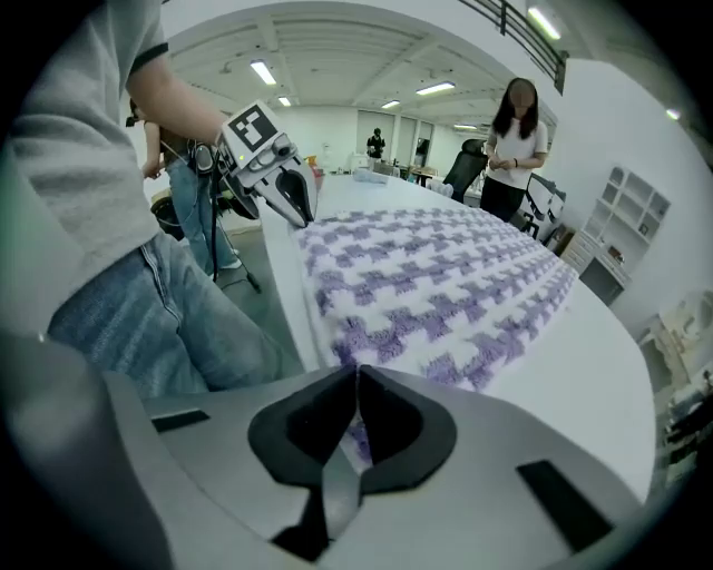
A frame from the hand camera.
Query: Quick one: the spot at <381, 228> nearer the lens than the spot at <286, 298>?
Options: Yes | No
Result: No
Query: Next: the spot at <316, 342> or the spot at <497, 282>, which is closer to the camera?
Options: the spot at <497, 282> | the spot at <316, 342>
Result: the spot at <316, 342>
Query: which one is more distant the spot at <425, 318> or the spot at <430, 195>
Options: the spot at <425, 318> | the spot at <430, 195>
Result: the spot at <430, 195>
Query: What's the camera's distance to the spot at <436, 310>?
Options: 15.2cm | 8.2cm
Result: 15.2cm
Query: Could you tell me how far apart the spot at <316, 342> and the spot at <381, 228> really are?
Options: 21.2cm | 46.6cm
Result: 21.2cm
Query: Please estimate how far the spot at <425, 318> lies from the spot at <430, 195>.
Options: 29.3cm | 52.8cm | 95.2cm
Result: 52.8cm
